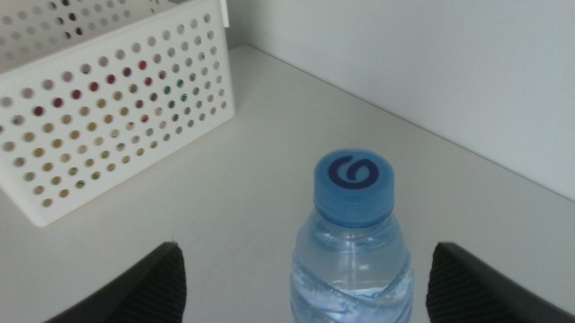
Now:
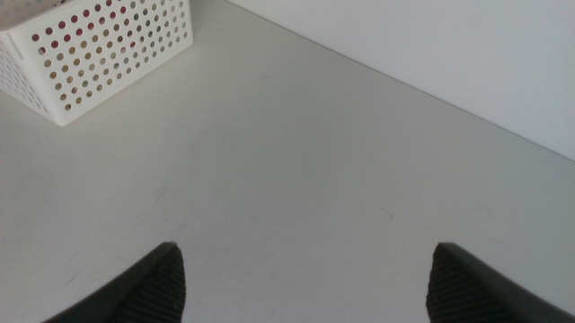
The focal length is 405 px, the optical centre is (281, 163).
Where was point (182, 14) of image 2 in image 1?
[219, 79]
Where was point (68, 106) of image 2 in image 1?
[48, 201]
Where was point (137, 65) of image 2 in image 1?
[154, 144]
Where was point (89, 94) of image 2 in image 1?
[81, 184]
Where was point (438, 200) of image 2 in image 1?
out of view
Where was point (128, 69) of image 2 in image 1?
[139, 150]
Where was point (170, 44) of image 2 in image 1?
[202, 117]
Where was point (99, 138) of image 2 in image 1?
[80, 249]
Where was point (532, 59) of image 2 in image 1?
out of view
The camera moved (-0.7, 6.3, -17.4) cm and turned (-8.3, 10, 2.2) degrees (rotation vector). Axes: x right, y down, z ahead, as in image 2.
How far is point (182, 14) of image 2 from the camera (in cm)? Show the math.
In image 1: (219, 79)
Lens distortion: small
Without the rotation = (219, 79) rotated by (8.3, -10, -2.2) degrees = (135, 14)
Shift in x = 135 − 182 = -47 px
Pixels from centre = 135 − 281 = -146 px
Depth = (focal length × move right − pixels from centre × move ahead) / shift = (405 × (-0.7) − (-146) × (-17.4)) / (-47) = (-283.5 − 2540.4) / (-47) = -2823.9 / (-47) = 60.1 cm
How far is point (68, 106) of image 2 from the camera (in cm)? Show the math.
In image 1: (48, 201)
Lens distortion: small
Without the rotation = (48, 201) rotated by (8.3, -10, -2.2) degrees = (-55, 155)
Shift in x = -55 − 68 = -123 px
Pixels from centre = -55 − 281 = -336 px
Depth = (focal length × move right − pixels from centre × move ahead) / shift = (405 × (-0.7) − (-336) × (-17.4)) / (-123) = (-283.5 − 5846.4) / (-123) = -6129.9 / (-123) = 49.8 cm
